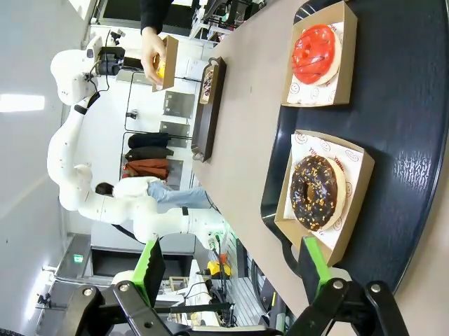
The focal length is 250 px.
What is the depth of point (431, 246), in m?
0.170
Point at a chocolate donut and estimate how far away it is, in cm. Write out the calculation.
Position in the image: (317, 193)
Opposite edges: (317, 155), (317, 230)
Span in the image = 230 - 155 = 75 px
True span: about 9.1 cm
Distance from the camera = focal length * true span / span in the image = 250 * 9.1 / 75 = 30.3 cm
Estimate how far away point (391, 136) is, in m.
0.226
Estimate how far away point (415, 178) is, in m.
0.195
